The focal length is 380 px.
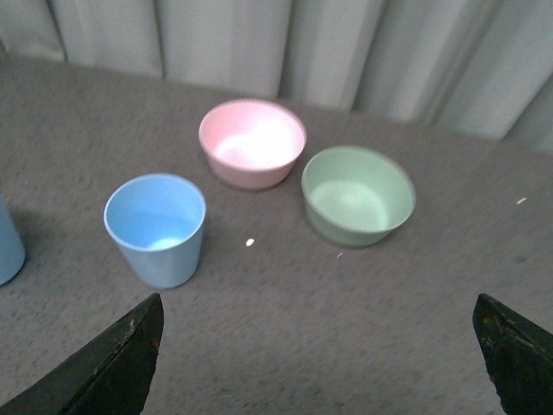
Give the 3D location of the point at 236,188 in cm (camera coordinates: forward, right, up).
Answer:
(49.5, -5.2, 2.5)

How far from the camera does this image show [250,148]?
536mm

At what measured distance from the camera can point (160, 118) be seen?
59.2cm

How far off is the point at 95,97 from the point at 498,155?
2.267 ft

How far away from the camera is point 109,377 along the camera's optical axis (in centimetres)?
7.3

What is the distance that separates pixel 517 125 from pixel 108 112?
0.667 metres

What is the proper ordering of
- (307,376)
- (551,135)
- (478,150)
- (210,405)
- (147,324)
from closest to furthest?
(147,324)
(210,405)
(307,376)
(551,135)
(478,150)

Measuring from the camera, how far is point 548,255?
19.85 inches

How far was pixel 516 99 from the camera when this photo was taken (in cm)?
56.4

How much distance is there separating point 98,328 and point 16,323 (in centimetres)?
7.0

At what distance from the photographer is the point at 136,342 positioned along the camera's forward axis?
0.083 metres

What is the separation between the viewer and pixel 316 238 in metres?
0.462

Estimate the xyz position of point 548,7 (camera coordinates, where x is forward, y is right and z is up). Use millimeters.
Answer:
(490, 353, 260)

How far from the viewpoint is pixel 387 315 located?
397 millimetres

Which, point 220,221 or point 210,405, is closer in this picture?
point 210,405

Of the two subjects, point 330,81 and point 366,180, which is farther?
point 330,81

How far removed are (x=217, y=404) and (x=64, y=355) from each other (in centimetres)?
13.7

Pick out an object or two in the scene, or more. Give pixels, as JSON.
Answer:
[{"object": "blue cup", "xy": [157, 228]}]
